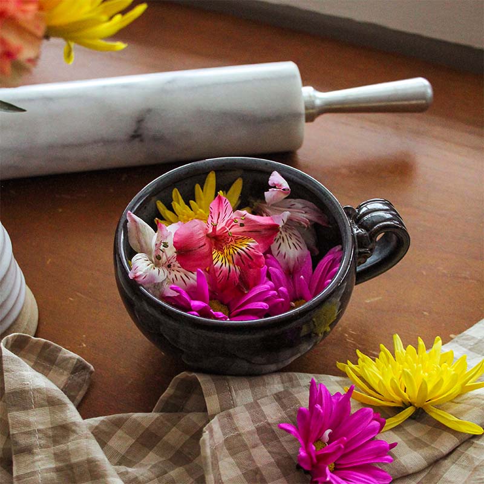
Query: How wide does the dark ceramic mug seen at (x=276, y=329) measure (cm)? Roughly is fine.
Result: Around 11 cm across.
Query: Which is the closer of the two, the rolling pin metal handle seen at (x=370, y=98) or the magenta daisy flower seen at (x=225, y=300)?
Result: Pretty sure it's the magenta daisy flower.
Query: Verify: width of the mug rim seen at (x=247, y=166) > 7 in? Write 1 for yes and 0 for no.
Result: 0
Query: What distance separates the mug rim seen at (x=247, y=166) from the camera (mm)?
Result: About 552 mm from the camera.
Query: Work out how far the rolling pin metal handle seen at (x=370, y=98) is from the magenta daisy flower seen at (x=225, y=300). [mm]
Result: approx 225 mm
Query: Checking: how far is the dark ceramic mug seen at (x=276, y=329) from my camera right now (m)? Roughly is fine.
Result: Its depth is about 0.49 m.
